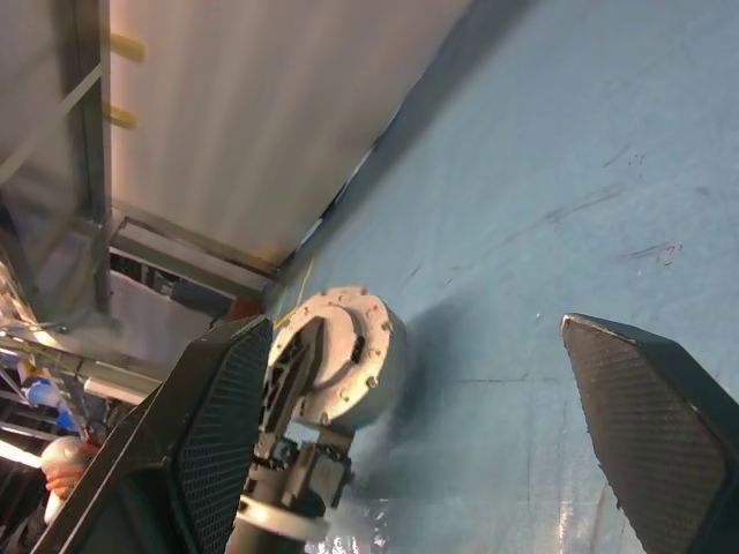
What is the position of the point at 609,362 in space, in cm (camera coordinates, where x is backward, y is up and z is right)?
(-8.5, -1.6, 4.6)

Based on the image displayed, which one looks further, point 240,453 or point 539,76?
point 539,76

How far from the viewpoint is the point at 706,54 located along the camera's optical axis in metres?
0.201

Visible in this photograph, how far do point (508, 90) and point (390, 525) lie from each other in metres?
0.332

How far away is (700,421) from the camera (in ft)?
0.207

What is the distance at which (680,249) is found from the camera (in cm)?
17.4

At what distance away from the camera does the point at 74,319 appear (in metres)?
0.935

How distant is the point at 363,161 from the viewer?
757 millimetres

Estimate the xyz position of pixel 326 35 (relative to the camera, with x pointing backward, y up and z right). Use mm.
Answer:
(-603, 325, -51)

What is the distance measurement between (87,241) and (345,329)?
2.900ft

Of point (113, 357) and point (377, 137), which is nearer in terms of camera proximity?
point (377, 137)

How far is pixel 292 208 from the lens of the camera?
2.872ft

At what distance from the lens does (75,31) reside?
58.0 centimetres

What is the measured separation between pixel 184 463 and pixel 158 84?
0.784 metres

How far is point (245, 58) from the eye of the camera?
648 mm

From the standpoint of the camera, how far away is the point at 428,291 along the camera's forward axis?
355mm

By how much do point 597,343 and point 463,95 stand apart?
1.378 ft

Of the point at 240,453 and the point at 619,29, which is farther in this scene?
the point at 619,29

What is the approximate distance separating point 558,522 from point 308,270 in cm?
65.4

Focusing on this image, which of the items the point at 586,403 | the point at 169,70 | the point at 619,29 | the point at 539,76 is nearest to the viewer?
the point at 586,403

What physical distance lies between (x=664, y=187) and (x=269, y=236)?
0.830 metres

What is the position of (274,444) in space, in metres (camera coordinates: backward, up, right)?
(-0.248, -0.091, -0.049)

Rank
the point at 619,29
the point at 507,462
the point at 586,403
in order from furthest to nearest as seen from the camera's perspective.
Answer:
the point at 619,29, the point at 507,462, the point at 586,403
